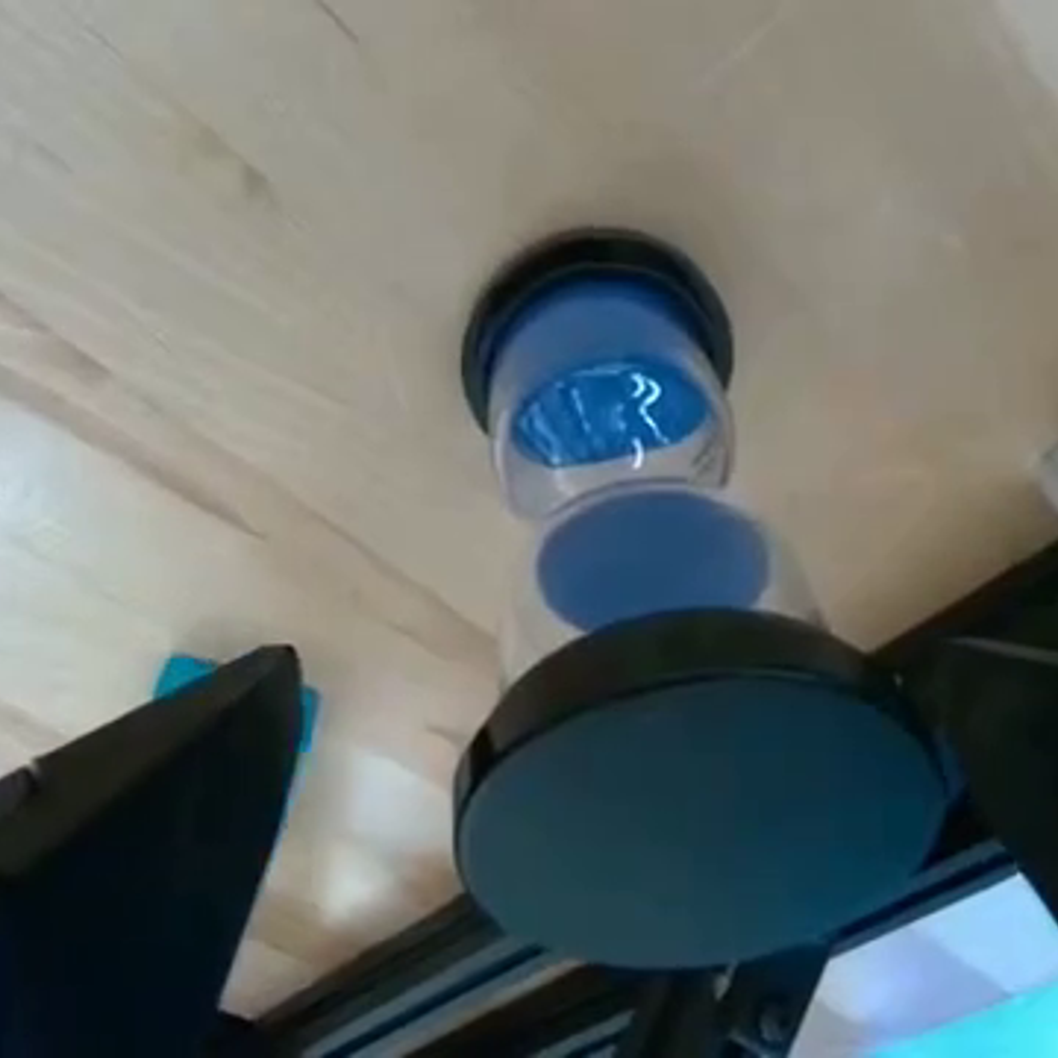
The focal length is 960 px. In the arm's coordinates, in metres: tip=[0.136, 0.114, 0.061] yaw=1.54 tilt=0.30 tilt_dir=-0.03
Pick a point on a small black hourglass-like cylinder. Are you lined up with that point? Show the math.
Small black hourglass-like cylinder: at (700, 783)
Spot straight below the gripper: (636, 690)
Offset right in the image ≈ 0.004 m
Offset up in the image ≈ 0.011 m (measured parallel to the ground, though from here the point appears below the landing spot)
Image right, in the arm's axes = (cos(yaw), sin(yaw)) = (cos(1.54), sin(1.54)) = (0.031, 1.000)
Image up, in the arm's axes = (-sin(yaw), cos(yaw)) = (-1.000, 0.031)
Move = offset right × image right + offset up × image up = 0.004 × (0.031, 1.000) + 0.011 × (-1.000, 0.031) = (-0.011, 0.004) m
Target = tip + move = (0.136, 0.114) + (-0.011, 0.004) = (0.125, 0.118) m
Distance to move = √((-0.011)² + 0.004²) = 0.012 m
Lined up (within 0.02 m)? 0.012 < 0.02, so yes
